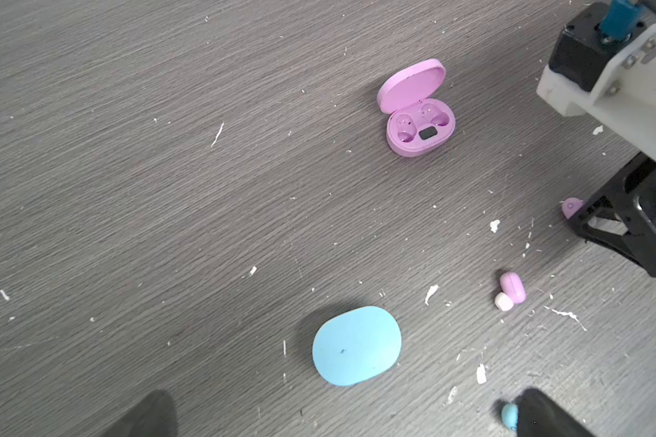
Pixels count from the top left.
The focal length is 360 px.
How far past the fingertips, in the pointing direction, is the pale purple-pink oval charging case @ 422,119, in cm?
23.0
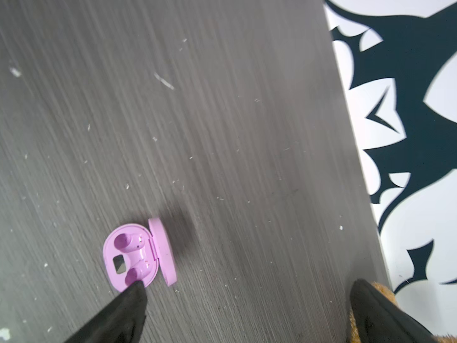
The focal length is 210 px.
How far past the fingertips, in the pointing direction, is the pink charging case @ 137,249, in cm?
8.4
